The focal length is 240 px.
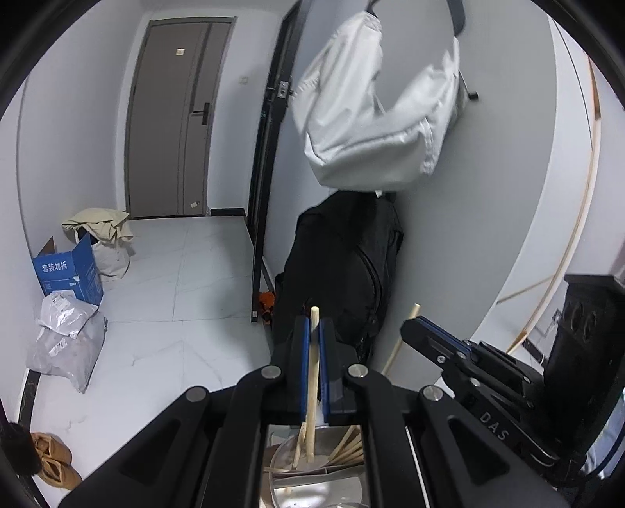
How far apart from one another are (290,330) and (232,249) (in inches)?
50.36

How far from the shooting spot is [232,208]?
224.2 cm

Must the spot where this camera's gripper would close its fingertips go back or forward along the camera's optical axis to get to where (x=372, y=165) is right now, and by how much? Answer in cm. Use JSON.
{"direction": "forward", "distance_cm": 11.8}

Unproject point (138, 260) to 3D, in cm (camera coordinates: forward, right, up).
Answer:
(131.2, -116.8, 3.6)

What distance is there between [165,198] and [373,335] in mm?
2260

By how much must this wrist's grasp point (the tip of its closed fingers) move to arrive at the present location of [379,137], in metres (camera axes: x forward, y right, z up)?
(0.090, 0.071, 0.170)

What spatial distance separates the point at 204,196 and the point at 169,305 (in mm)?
1374

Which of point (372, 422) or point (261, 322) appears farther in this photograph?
point (261, 322)

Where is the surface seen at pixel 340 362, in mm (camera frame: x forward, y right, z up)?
(86, 11, -36)

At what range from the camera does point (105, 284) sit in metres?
1.033

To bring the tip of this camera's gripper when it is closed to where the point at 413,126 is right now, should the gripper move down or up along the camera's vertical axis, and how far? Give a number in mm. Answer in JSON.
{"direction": "up", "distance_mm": 179}

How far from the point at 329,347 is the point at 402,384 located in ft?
1.382

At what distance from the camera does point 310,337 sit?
0.114 m

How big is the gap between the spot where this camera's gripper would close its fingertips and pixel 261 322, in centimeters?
102.9

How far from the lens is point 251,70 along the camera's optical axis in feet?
5.153

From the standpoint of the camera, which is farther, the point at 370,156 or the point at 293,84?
the point at 293,84

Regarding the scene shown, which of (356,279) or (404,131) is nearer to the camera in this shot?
(404,131)

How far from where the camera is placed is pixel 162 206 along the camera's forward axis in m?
1.951

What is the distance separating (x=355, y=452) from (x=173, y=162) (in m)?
2.360

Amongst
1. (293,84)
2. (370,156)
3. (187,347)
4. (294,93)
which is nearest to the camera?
(370,156)

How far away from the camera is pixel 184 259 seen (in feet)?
4.757

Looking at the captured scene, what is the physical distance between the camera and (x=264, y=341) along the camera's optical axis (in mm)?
1011

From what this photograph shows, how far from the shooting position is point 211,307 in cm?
112.8

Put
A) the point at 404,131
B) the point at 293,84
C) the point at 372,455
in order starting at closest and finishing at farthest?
the point at 372,455 < the point at 404,131 < the point at 293,84

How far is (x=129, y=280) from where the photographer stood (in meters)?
1.131

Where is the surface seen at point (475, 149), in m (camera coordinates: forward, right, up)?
(0.255, 0.232, 0.166)

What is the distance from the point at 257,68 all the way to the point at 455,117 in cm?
215.9
